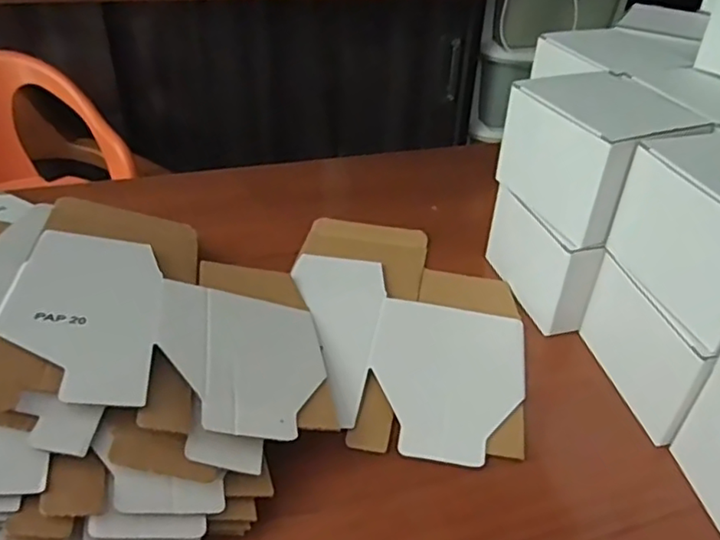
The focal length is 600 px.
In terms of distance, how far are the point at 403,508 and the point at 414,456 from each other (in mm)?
38

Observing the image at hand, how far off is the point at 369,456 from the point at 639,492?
167mm

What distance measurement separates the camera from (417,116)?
1.335 meters

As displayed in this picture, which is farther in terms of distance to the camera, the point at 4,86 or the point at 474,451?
the point at 4,86

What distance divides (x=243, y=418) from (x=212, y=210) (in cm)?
29.7

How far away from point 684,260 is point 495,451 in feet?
0.542

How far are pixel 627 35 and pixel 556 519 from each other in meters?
0.463

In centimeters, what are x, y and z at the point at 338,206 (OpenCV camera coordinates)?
(-2.2, -6.5, 62.0)

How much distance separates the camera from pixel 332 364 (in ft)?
1.421

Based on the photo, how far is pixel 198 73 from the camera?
1.156m

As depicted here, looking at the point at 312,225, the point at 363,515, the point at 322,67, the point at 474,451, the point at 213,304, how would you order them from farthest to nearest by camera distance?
1. the point at 322,67
2. the point at 312,225
3. the point at 213,304
4. the point at 474,451
5. the point at 363,515

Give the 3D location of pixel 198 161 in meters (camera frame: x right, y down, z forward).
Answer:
(-0.323, -0.218, 1.232)

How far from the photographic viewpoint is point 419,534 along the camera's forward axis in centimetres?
33.6

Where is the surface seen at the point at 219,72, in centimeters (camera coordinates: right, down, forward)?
(-26.6, -37.4, 116.8)

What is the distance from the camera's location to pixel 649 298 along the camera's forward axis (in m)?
0.390

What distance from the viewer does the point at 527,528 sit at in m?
0.343

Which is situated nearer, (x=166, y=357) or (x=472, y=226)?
(x=166, y=357)

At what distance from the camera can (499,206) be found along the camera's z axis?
1.679ft

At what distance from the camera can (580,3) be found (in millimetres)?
1185

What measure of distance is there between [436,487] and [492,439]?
53mm

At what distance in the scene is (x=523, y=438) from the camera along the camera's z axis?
0.390m

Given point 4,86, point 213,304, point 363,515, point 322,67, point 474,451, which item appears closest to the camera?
point 363,515
